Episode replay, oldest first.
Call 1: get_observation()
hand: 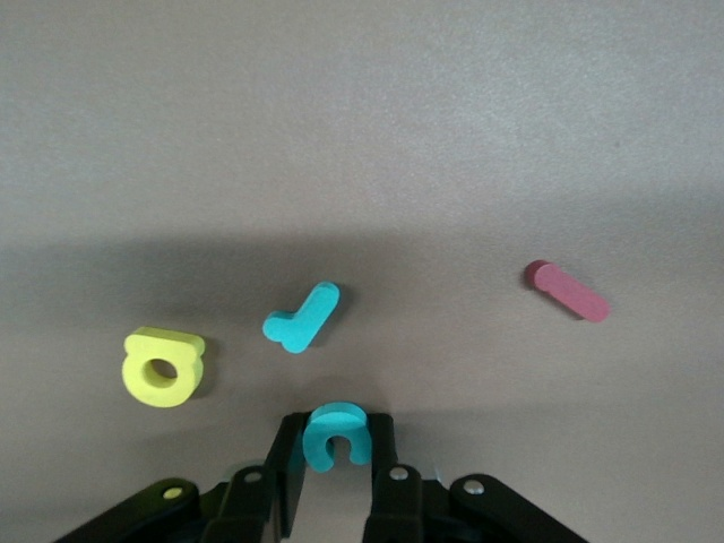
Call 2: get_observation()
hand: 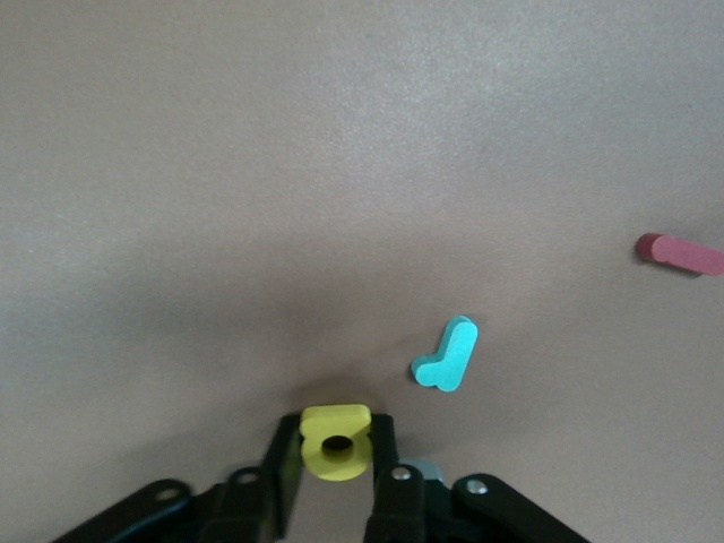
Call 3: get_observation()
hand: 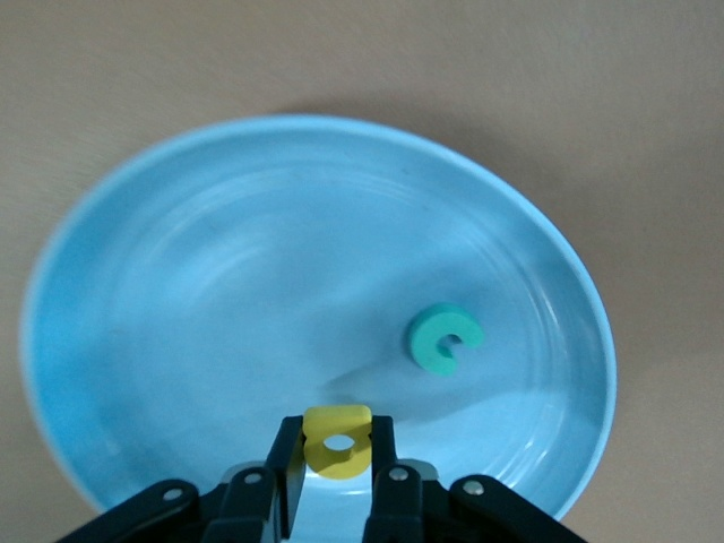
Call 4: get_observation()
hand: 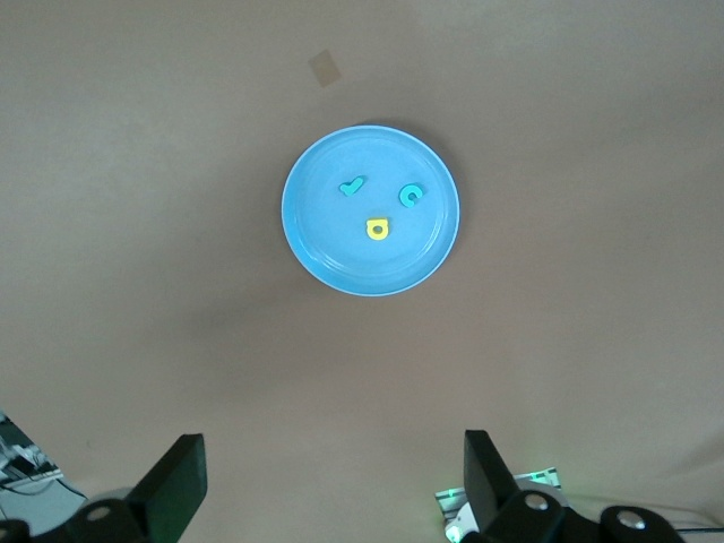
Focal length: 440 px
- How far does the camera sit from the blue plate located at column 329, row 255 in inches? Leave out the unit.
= 20.7
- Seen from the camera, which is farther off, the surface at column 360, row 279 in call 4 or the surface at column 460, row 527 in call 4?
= surface at column 460, row 527 in call 4
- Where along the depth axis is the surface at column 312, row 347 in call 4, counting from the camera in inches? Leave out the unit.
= 23.5
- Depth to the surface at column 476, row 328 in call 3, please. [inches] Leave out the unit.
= 5.9
